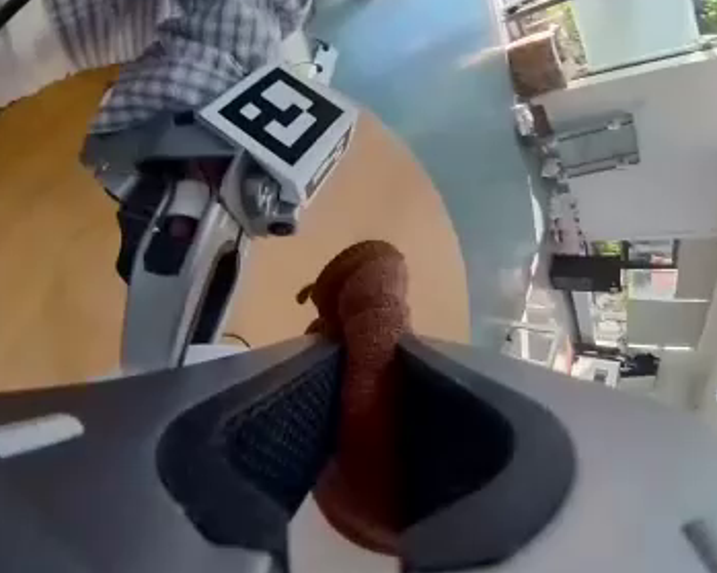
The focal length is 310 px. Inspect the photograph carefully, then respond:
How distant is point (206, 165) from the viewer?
0.423ft

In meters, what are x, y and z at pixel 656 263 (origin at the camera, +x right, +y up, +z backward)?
(4.087, 0.007, -3.306)

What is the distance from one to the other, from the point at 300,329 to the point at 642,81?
3547 mm

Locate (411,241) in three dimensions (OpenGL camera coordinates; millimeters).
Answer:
(103, 85, -591)

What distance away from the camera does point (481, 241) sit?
221.6 cm

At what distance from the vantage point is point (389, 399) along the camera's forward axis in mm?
108

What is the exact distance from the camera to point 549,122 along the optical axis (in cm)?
265.8

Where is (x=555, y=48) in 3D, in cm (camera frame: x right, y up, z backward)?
(185.8, 207.4, -194.3)

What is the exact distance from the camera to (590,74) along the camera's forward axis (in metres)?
2.133

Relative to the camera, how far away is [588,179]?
9.550 ft

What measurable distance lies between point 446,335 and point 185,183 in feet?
2.163

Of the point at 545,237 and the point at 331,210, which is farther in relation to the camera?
the point at 545,237

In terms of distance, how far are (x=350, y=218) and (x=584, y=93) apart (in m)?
3.329

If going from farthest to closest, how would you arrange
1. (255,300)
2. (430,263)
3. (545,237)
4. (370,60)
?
(545,237)
(370,60)
(430,263)
(255,300)

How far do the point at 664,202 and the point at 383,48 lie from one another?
11.957 ft

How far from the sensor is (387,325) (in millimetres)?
110

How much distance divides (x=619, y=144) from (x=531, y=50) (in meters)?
1.415

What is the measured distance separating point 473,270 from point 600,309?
3.691 m

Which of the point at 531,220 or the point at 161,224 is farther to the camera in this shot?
the point at 531,220

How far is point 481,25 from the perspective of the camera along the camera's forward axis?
189.0cm

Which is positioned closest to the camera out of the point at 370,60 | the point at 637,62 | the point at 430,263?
the point at 430,263

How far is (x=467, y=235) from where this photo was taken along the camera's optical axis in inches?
82.10

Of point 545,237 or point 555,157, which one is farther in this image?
point 545,237
